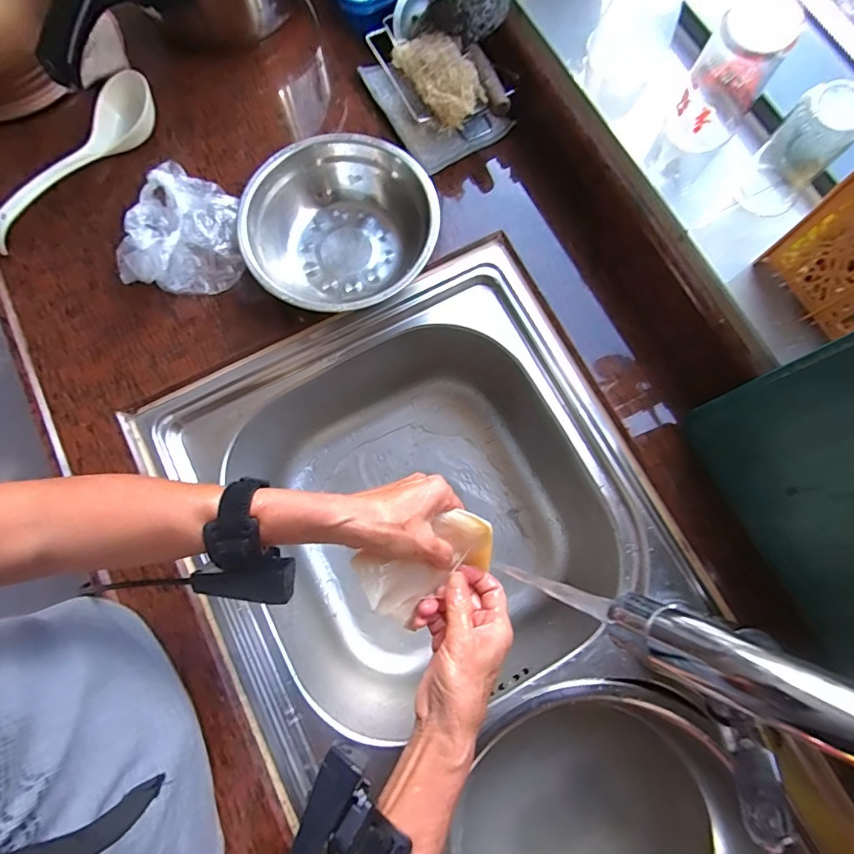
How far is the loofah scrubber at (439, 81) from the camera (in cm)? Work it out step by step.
Edges: (398, 43), (460, 127)
Real size ≈ 10.5 cm
Size in the image = √((460 − 398)² + (127 − 43)²) = 104 px
Focal length ≈ 480 px
Depth = focal length × real size ÷ size in the image = 480 × 10.5 ÷ 104 = 48.5 cm
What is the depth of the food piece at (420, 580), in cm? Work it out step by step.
Edges: (363, 591), (492, 528)
Real size ≈ 11.8 cm
Size in the image = √((492 − 363)² + (591 − 528)²) = 144 px
Depth = focal length × real size ÷ size in the image = 480 × 11.8 ÷ 144 = 39.3 cm
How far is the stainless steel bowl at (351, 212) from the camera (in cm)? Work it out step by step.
Edges: (237, 222), (440, 222)
Real size ≈ 20.1 cm
Size in the image = 440 − 237 = 203 px
Depth = focal length × real size ÷ size in the image = 480 × 20.1 ÷ 203 = 47.5 cm
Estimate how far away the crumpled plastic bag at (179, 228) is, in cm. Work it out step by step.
Edges: (174, 162), (174, 294)
Real size ≈ 13.2 cm
Size in the image = 294 − 162 = 132 px
Depth = focal length × real size ÷ size in the image = 480 × 13.2 ÷ 132 = 48.0 cm
